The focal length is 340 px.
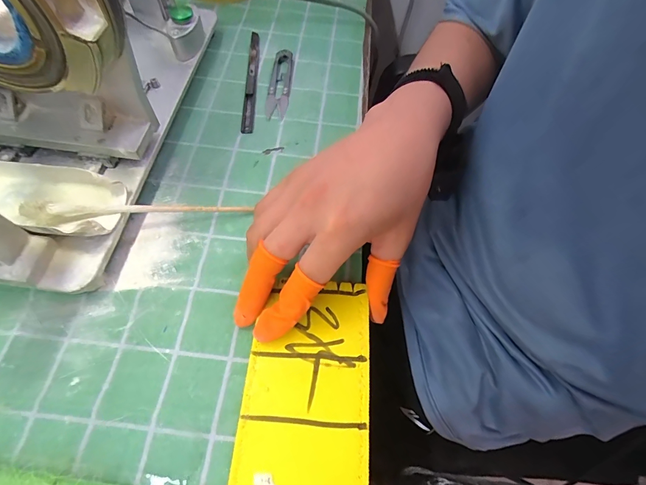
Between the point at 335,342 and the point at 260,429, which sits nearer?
the point at 260,429

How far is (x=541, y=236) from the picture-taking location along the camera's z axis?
0.871ft

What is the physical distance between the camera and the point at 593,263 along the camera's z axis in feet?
0.761

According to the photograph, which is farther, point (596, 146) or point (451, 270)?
point (451, 270)

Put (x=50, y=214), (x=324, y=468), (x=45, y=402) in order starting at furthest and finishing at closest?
(x=50, y=214)
(x=45, y=402)
(x=324, y=468)

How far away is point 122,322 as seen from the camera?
249 mm

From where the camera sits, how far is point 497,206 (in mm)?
293

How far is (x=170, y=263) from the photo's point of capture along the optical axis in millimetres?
272

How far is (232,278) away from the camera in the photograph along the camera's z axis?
26.9cm

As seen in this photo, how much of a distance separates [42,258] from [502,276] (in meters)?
0.358

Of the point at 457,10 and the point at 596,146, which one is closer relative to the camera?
the point at 596,146

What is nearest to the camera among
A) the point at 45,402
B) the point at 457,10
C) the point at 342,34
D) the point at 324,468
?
the point at 324,468

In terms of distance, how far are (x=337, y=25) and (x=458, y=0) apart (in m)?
0.150

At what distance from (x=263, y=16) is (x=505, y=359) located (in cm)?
47.7

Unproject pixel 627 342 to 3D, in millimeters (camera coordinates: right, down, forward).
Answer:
(201, 66, 227)

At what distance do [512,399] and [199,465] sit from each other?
0.275 meters

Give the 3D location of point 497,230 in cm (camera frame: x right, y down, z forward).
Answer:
(15.1, -1.1, 29.6)

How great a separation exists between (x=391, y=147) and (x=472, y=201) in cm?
13.4

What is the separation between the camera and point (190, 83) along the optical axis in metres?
0.355

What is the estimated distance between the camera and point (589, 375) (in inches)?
10.52

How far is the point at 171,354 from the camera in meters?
0.239

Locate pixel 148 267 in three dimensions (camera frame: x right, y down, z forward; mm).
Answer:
(-137, 19, 269)

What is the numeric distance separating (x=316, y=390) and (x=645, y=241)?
0.707ft
